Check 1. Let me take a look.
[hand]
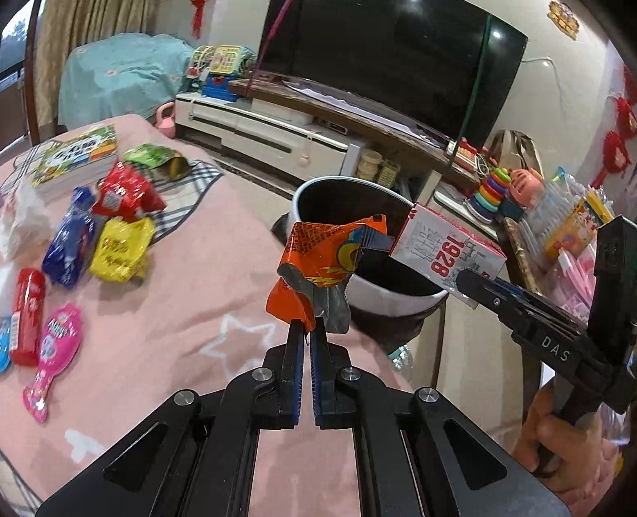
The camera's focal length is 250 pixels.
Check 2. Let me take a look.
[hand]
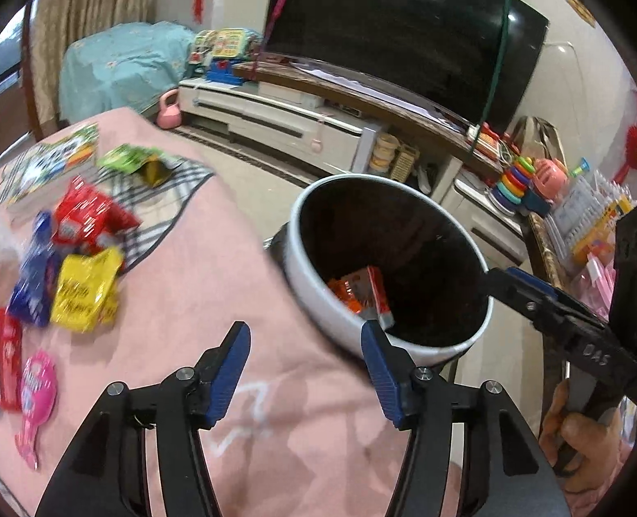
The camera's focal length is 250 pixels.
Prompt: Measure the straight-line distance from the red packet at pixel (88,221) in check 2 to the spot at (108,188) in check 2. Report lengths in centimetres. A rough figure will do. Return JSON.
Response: {"value_cm": 13}

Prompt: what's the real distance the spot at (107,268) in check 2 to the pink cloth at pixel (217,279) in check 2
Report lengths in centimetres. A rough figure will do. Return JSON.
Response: {"value_cm": 9}

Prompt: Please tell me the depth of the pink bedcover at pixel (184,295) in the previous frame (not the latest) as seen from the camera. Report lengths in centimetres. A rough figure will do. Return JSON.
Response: {"value_cm": 18}

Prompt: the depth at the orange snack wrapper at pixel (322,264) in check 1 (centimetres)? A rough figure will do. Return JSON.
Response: {"value_cm": 12}

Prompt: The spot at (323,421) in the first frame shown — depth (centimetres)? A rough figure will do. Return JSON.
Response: {"value_cm": 7}

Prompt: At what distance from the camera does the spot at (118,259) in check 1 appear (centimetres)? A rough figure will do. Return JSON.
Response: {"value_cm": 15}

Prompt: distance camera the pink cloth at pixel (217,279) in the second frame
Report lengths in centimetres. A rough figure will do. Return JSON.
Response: {"value_cm": 18}

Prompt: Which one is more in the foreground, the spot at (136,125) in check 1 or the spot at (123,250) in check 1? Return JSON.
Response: {"value": "spot at (123,250) in check 1"}

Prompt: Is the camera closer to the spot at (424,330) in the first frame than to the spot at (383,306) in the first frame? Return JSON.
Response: {"value": false}

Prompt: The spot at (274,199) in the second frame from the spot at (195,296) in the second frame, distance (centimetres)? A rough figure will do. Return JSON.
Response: {"value_cm": 87}

